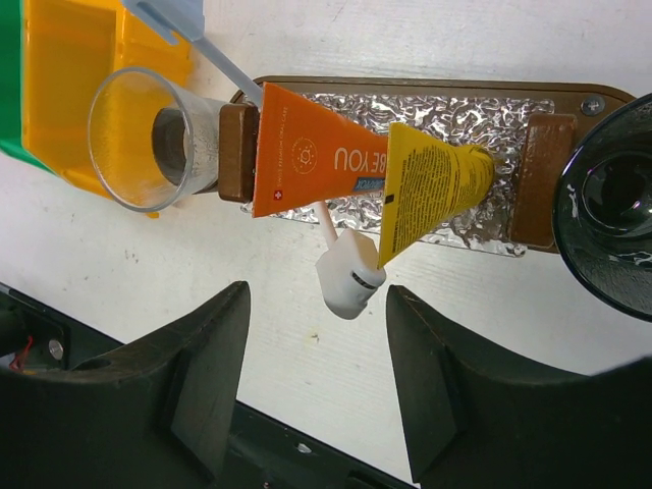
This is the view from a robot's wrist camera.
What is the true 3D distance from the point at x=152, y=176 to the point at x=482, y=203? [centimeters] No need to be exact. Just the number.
21
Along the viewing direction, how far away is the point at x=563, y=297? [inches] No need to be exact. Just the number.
11
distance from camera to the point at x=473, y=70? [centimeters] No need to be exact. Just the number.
27
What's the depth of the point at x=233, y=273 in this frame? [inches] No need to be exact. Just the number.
16
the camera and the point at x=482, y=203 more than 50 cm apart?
no
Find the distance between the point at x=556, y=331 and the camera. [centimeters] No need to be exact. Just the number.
28
